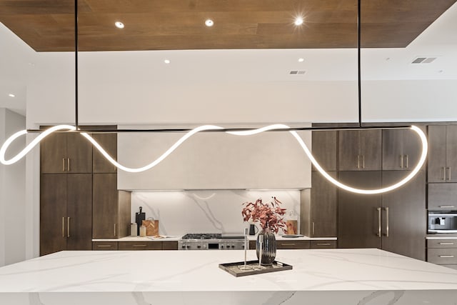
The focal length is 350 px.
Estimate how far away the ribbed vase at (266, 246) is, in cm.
225.6
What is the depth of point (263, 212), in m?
2.29
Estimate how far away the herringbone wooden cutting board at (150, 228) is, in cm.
482.8
